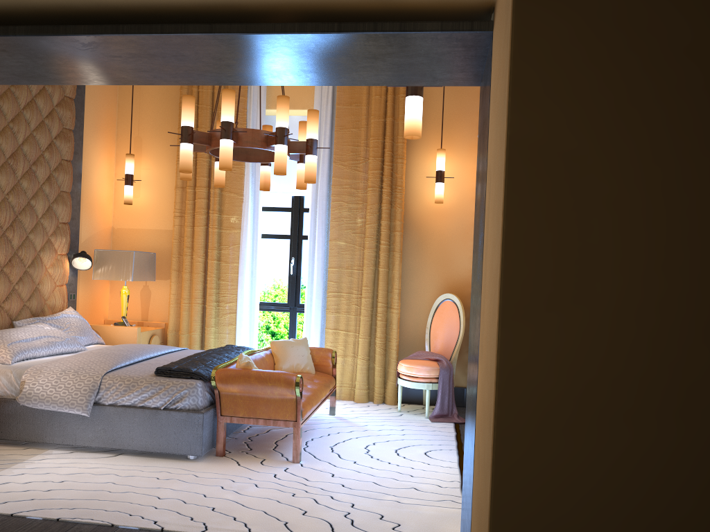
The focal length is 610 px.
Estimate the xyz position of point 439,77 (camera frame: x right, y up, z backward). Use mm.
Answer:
(348, 827, -2519)

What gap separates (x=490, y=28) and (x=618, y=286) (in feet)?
3.43

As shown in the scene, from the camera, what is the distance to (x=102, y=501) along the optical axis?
3.30 m

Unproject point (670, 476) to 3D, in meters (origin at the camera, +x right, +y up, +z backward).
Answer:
(0.74, -0.47, -1.44)

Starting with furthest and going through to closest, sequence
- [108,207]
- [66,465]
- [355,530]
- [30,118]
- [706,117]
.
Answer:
1. [108,207]
2. [30,118]
3. [66,465]
4. [355,530]
5. [706,117]

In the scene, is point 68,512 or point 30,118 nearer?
point 68,512

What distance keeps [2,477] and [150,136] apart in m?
4.11

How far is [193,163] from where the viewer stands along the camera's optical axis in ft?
21.0

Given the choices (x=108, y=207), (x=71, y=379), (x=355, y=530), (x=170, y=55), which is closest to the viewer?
(x=170, y=55)

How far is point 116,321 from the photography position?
21.8 feet

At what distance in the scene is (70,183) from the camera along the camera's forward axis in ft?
18.9

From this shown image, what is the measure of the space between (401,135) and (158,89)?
8.93 ft

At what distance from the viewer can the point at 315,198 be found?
6.35 m

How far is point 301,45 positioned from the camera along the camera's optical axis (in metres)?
2.23

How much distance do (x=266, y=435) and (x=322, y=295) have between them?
1.86 metres

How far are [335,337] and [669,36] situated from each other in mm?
5055

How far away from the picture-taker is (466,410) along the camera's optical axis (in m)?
2.54

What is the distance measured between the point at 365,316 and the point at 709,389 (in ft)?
15.6

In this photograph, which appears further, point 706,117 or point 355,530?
point 355,530

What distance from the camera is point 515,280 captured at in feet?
4.89

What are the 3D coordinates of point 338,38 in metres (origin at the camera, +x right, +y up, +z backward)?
(-0.06, 0.84, -2.15)

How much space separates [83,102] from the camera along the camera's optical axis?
19.7 ft

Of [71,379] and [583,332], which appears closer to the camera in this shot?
[583,332]
